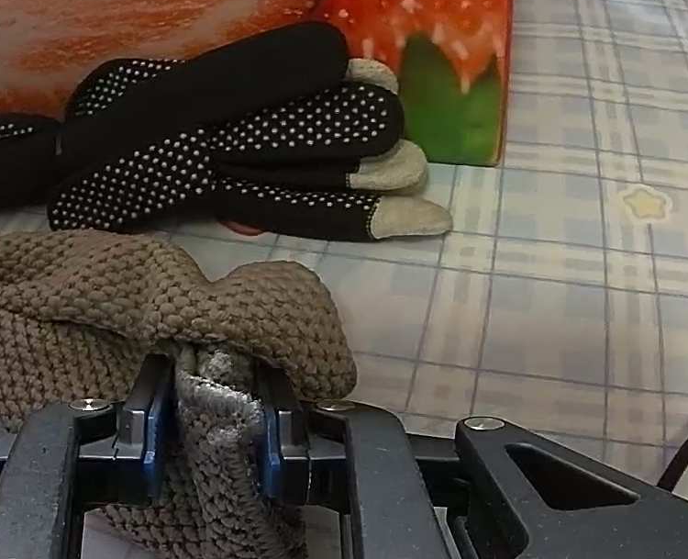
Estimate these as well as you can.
- Quick one: depth of pixel (446, 241)? Give it in cm. Leave out the unit.
= 21.3
- Could you work out the distance between pixel (419, 326) and pixel (183, 95)? Give it in cm. Leave out the unit.
= 10.4
- Determine the distance from pixel (241, 59) to pixel (446, 241). Give it in cm. Leave out the unit.
= 8.6
- So is pixel (48, 417) further from the camera than 20 cm, would you say?
= nope
